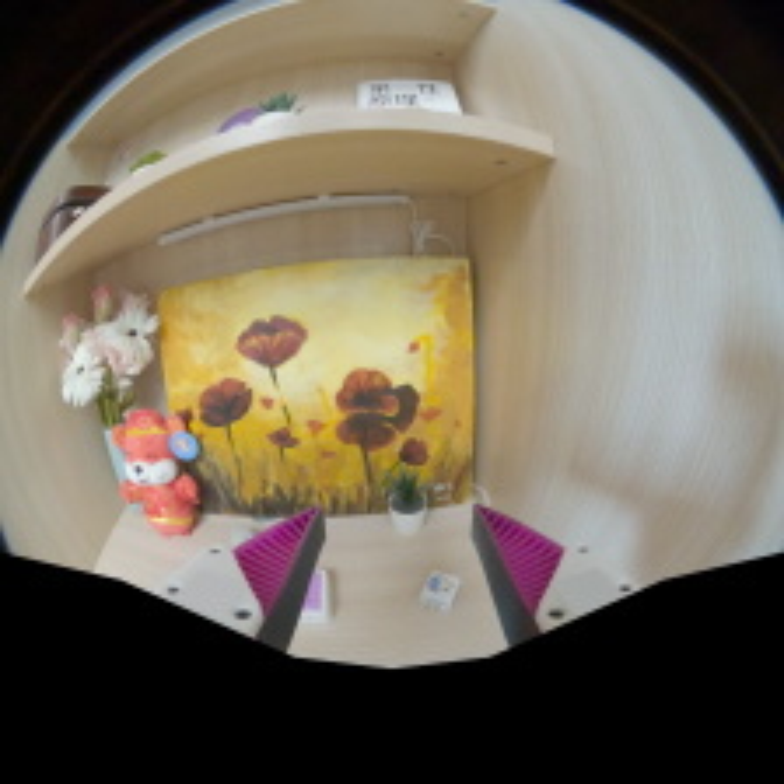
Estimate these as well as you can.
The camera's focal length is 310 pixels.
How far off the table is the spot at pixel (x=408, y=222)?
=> approx. 45.2 centimeters
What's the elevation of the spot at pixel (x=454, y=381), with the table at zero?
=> approx. 21.8 centimeters
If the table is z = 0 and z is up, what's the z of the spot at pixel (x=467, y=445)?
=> approx. 11.5 centimeters
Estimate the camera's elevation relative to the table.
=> approx. 38.9 centimeters
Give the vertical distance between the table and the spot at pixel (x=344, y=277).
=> approx. 37.2 centimeters
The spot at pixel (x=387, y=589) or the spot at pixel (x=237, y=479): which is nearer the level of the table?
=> the spot at pixel (x=387, y=589)
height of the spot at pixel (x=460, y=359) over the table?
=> approx. 24.8 centimeters
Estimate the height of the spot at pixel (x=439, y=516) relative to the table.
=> approx. 0.0 centimeters
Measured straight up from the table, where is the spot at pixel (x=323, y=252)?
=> approx. 41.1 centimeters
